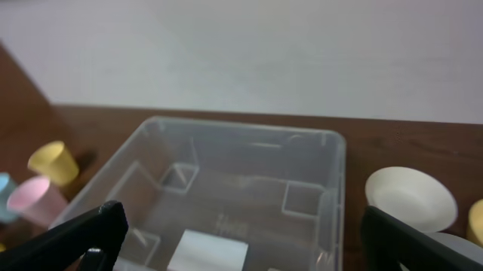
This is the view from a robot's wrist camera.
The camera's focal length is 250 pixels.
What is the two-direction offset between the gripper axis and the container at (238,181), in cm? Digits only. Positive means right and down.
-0.3, 23.4
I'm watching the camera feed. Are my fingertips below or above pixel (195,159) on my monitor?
below
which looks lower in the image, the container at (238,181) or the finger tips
the finger tips
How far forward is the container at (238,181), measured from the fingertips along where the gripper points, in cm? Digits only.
35.6
